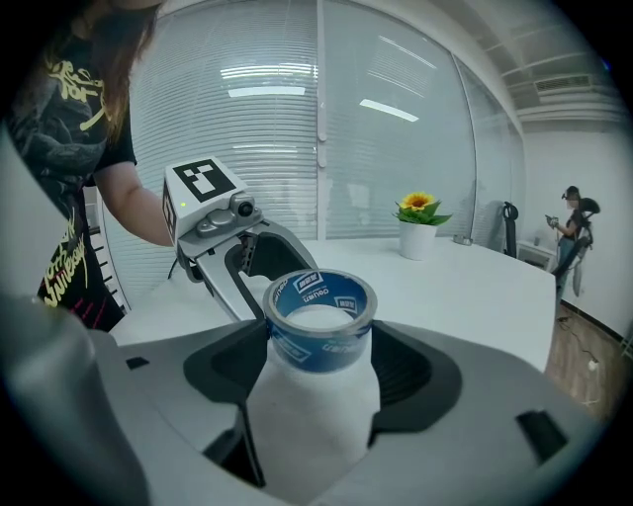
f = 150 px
greater camera distance (point (346, 349), point (312, 301)): Point (312, 301).
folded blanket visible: NO.
roll position in the image: (318, 342)
point (413, 130) range from camera: 52.4 cm.
